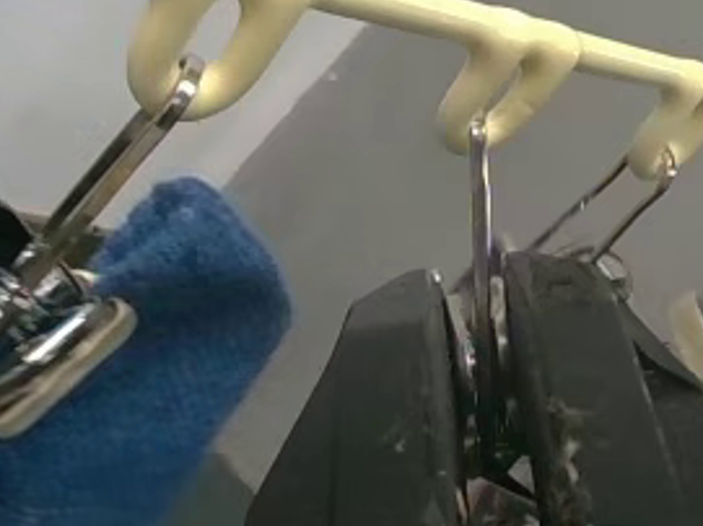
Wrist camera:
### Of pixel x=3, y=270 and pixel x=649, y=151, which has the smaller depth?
pixel x=3, y=270

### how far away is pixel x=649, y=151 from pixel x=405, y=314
4.1 inches

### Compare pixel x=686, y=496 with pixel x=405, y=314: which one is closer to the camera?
pixel x=686, y=496

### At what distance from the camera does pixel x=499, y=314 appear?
3.8 inches

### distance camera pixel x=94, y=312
5.1 inches

